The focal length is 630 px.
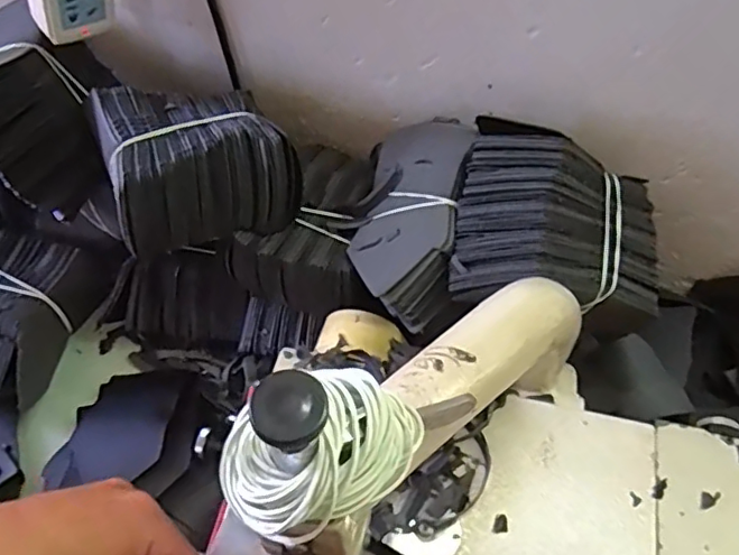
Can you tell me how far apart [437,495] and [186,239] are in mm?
253

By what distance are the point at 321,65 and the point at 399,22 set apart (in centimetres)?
8.2

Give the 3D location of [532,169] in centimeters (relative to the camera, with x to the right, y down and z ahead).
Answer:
(10.9, -7.2, 42.3)

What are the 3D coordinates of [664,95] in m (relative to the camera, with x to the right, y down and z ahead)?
(0.204, -0.125, 0.436)

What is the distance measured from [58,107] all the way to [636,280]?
44.7cm

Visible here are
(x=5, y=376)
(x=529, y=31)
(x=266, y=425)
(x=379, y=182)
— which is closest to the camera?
(x=266, y=425)

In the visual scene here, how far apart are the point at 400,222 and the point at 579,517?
0.730 feet

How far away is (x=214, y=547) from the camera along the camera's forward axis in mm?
369

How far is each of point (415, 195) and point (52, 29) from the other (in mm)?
296

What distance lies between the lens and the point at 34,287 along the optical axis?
21.98 inches

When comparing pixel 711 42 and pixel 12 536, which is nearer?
pixel 12 536

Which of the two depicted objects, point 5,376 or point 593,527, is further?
point 5,376

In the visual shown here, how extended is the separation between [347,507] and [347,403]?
0.035 m

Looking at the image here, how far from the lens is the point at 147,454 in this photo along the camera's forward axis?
49.4 cm

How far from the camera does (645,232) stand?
1.470 ft

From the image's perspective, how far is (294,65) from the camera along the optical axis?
0.515m

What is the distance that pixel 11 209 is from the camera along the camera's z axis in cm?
57.0

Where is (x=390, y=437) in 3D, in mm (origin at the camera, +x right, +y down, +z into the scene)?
(7, 56, 221)

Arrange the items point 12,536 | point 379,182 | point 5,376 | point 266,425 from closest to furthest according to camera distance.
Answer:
point 266,425 → point 12,536 → point 379,182 → point 5,376

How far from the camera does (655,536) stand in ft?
1.207

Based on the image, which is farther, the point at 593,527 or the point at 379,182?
the point at 379,182

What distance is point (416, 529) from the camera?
1.211ft

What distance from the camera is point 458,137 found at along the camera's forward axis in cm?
46.2
